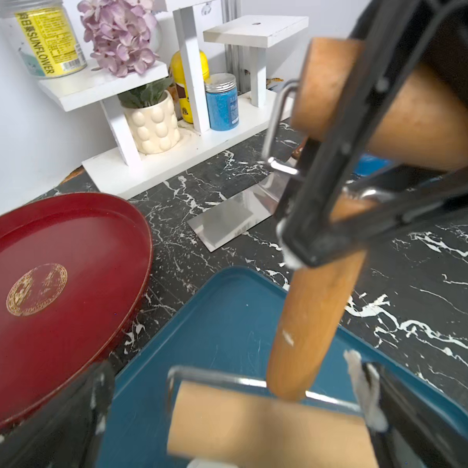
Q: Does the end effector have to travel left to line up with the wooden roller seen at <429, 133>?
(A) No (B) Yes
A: A
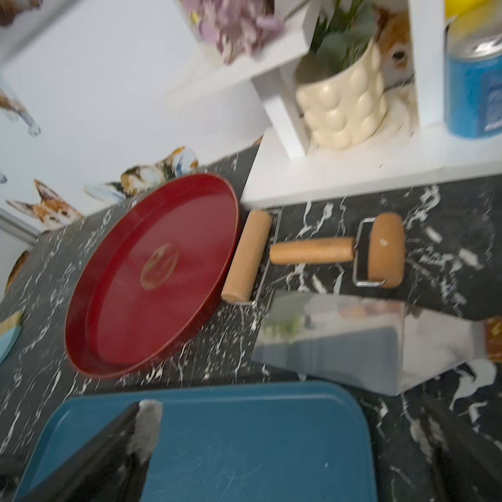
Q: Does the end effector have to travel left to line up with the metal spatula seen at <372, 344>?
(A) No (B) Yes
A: A
